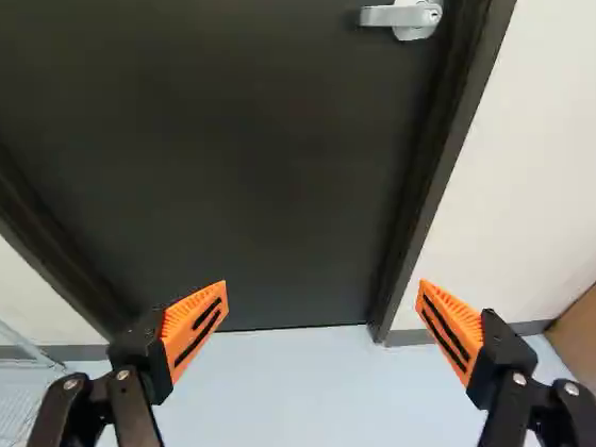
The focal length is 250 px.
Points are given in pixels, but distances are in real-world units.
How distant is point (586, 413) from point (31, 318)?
49.46 inches

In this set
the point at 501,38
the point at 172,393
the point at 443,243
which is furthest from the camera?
the point at 172,393

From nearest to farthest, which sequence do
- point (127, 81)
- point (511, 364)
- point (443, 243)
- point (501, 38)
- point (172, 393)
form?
point (511, 364) → point (501, 38) → point (127, 81) → point (443, 243) → point (172, 393)

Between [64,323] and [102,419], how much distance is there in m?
1.051

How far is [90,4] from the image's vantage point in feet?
1.399

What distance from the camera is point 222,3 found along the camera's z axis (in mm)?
423

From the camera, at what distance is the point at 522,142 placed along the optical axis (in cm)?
49.4

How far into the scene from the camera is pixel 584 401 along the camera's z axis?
0.271ft

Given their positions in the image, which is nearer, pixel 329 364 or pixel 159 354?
pixel 159 354

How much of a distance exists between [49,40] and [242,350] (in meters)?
1.006

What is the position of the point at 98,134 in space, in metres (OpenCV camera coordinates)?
(-0.417, -0.186, 0.562)

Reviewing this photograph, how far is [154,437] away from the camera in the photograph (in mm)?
85

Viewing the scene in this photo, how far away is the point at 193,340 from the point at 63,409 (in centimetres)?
6.1

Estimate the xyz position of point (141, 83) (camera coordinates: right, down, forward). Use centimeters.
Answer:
(-29.4, -26.3, 50.1)

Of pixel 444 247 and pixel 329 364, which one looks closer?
pixel 444 247

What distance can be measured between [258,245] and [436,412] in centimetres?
83.2

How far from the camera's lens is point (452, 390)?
0.861m

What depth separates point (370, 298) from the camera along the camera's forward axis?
0.948m

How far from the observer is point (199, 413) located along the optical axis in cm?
84.3

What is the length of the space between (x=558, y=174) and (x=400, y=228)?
37.1cm

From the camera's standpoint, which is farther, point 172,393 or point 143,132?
point 172,393

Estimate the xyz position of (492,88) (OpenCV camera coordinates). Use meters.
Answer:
(0.351, -0.244, 0.436)

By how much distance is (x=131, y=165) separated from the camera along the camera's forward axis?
1.974 ft
